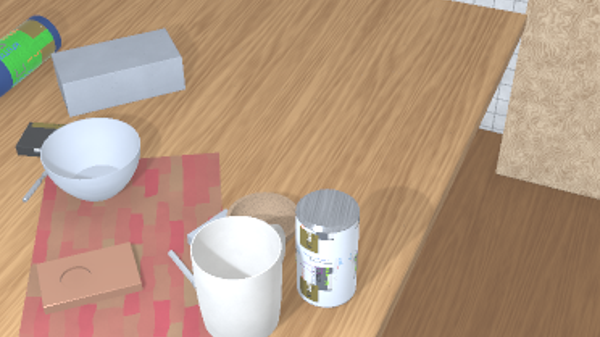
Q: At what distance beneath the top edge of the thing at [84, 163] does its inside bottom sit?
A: 57 millimeters
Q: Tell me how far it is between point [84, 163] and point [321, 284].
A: 392 millimeters
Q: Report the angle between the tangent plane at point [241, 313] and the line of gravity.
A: 2 degrees
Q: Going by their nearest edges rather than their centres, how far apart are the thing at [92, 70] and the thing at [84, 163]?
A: 99 millimeters
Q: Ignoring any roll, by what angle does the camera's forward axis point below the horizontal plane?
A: 40 degrees
